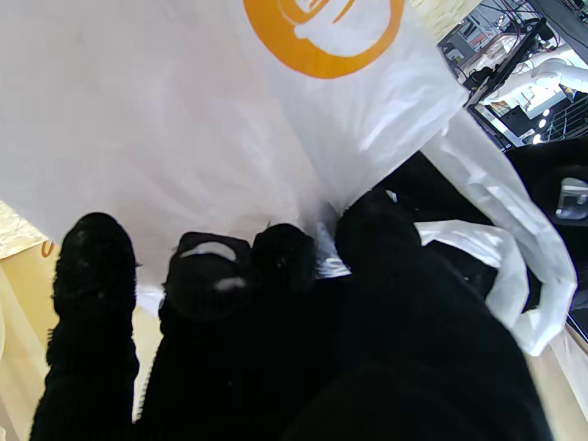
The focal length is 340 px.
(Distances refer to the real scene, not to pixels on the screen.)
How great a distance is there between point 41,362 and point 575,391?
109.5 cm

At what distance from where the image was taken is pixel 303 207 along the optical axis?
10.4 cm

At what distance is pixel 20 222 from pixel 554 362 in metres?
1.113

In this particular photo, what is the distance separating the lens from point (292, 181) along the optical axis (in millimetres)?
102

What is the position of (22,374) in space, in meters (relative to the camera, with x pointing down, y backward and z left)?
(0.166, -0.333, 0.291)

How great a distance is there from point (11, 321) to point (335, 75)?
456 millimetres

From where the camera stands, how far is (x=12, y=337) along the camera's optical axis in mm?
349

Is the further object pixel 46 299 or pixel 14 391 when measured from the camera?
pixel 46 299

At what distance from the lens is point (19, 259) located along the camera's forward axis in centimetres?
39.4

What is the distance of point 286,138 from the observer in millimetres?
98

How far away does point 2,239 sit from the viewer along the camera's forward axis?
346mm

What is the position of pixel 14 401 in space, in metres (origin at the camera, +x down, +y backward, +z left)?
(0.185, -0.316, 0.285)

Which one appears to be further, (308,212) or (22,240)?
(22,240)

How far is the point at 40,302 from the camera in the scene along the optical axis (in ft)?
1.259

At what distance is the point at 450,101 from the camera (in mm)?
92

